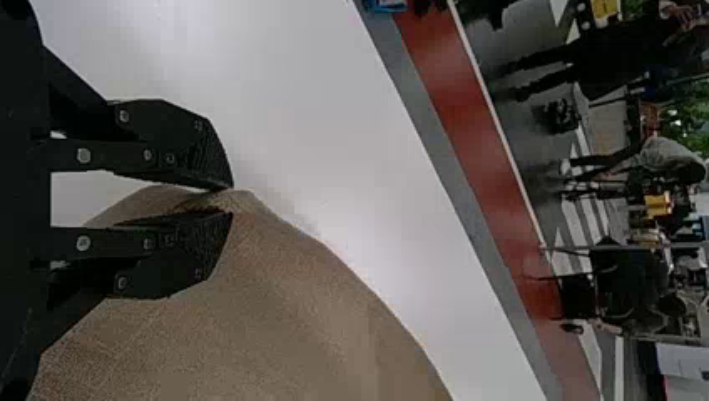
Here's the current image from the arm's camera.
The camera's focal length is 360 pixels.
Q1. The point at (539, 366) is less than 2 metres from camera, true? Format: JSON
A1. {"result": false}

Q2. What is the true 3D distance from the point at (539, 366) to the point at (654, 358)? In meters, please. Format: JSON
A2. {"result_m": 4.75}

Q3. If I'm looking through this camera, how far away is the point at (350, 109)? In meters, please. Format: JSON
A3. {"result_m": 0.41}

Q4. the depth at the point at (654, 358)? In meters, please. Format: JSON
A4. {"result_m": 6.01}

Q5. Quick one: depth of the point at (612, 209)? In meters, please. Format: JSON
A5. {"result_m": 6.32}

